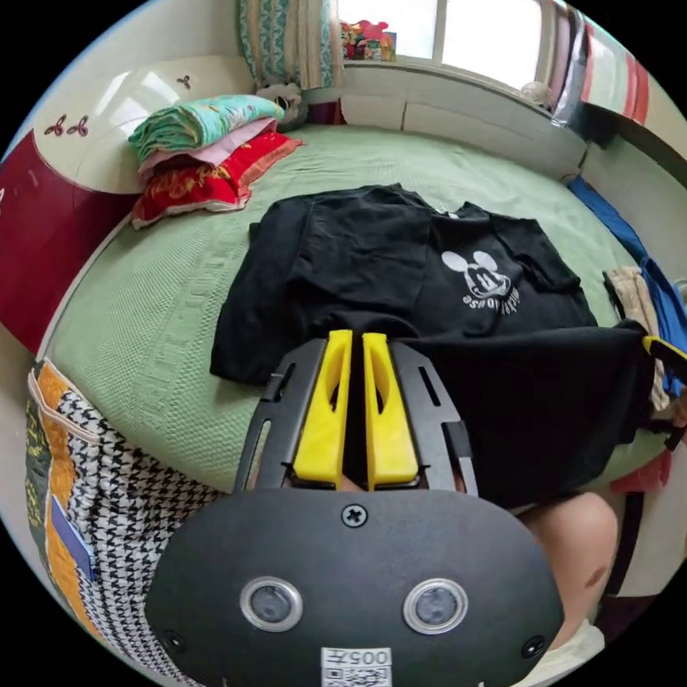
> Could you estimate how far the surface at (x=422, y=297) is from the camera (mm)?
316 millimetres
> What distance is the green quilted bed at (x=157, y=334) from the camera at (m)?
0.317 metres
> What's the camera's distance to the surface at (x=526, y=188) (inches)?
26.9 inches
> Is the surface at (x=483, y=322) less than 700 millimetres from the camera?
yes
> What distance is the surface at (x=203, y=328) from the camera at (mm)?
330 millimetres
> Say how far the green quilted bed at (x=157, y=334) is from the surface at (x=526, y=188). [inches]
56.8 inches
